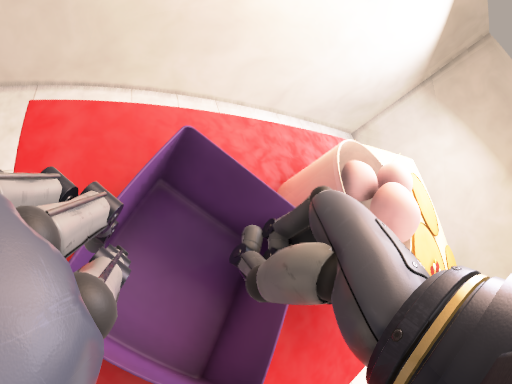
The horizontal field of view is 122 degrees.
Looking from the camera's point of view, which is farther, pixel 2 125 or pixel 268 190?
pixel 2 125

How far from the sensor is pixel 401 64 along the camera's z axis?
5.562 feet

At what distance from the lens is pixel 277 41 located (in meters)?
1.249

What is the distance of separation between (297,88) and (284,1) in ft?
2.643

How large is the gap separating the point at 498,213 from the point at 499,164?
19.00 inches

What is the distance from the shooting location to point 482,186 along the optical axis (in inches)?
64.62

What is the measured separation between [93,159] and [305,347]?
429 mm

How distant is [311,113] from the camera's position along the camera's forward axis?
2.151 m

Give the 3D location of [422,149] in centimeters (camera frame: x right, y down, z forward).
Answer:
(181.1, -46.2, 215.2)

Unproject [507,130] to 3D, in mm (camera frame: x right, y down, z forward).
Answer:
(2459, -601, 1361)

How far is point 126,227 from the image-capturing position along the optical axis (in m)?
0.264

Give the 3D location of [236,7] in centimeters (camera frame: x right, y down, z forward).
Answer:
(-9.8, -92.6, 95.6)

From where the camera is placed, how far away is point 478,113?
159.5cm

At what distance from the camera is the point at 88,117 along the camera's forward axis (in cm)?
28.7

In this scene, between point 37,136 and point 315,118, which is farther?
point 315,118

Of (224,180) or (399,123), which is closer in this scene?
(224,180)

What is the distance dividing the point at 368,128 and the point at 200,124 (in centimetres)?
276.0

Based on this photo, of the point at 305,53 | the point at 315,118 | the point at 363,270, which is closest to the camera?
the point at 363,270

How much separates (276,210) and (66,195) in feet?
0.781

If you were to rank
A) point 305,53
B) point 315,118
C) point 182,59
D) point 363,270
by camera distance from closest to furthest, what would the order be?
point 363,270
point 182,59
point 305,53
point 315,118

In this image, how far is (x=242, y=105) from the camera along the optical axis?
1.756 metres

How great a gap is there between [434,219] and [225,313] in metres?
1.397

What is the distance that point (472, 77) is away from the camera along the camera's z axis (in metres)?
1.567
